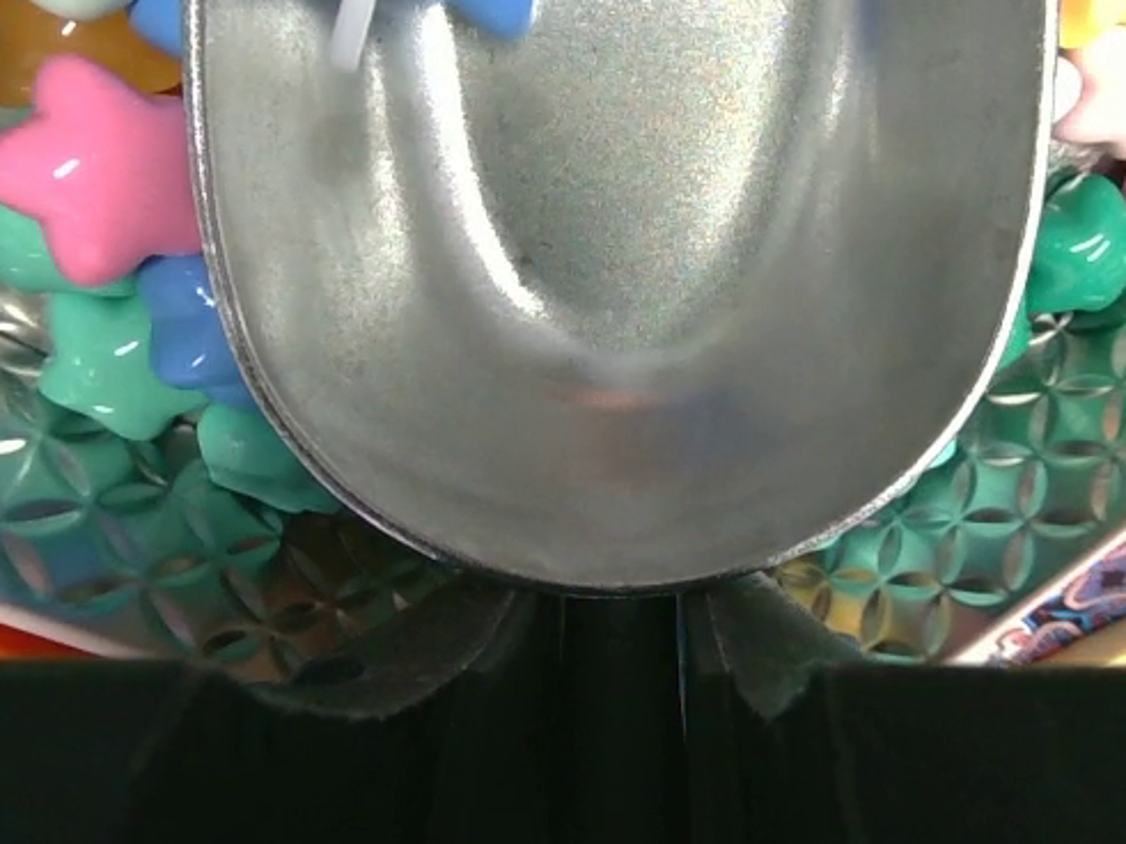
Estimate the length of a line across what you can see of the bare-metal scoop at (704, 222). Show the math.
True size ≈ 8.9 cm
Edges: (205, 222), (1033, 222)
Apparent size = 1033 − 205 = 828 px
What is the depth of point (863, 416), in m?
0.111
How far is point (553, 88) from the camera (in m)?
0.119
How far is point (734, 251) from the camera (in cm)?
12.6
